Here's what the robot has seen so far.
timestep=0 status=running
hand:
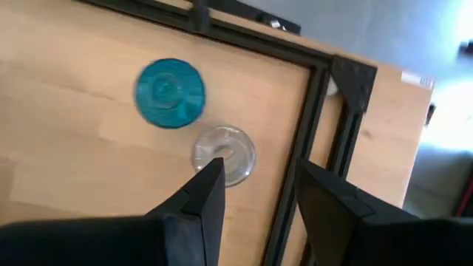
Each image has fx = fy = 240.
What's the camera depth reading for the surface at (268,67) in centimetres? Approx. 31 cm.
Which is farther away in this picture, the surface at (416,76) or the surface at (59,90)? The surface at (416,76).
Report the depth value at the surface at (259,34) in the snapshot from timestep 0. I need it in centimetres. Approx. 29 cm.
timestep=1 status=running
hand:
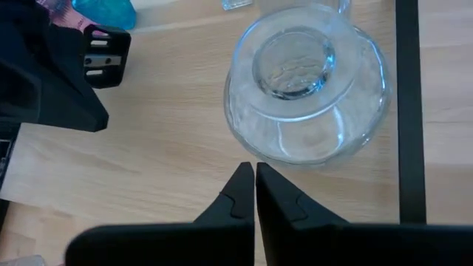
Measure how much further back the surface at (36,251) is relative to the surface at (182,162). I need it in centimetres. Approx. 24 cm.
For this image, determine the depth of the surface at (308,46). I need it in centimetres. Approx. 15 cm.
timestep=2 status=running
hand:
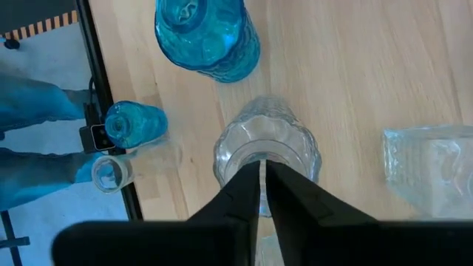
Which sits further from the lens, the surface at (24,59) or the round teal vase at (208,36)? The surface at (24,59).
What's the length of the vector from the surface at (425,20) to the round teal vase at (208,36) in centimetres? Approx. 18 cm.
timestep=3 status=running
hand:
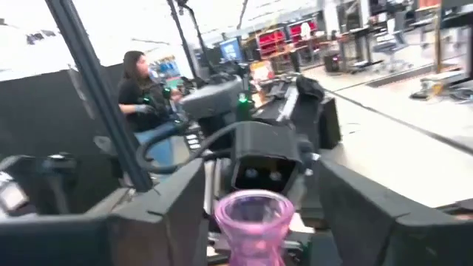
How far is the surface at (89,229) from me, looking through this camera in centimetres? Approx. 4 cm.
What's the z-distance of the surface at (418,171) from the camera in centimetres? Approx. 201 cm.
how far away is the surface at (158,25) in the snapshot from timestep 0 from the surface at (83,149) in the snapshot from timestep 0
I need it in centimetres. Approx. 17 cm.
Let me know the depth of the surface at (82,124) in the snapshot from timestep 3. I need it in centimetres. Approx. 282 cm.
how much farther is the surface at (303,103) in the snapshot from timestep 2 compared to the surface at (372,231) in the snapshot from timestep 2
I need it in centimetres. Approx. 18 cm.
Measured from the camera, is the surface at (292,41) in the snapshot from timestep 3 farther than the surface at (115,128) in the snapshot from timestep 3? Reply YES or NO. YES.
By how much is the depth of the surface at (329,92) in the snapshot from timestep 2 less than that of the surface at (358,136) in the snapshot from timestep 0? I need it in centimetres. 10 cm.
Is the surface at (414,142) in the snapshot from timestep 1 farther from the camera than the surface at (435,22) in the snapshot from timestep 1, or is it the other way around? The surface at (435,22) in the snapshot from timestep 1.
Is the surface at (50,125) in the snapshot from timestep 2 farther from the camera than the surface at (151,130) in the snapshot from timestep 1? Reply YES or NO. YES.
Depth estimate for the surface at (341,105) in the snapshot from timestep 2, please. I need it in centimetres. Approx. 21 cm.
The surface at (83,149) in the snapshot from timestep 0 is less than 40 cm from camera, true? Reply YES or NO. YES.
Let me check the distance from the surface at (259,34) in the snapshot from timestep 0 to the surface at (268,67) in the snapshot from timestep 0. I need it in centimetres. Approx. 4 cm.
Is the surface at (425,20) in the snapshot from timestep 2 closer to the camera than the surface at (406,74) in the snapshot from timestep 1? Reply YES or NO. NO.
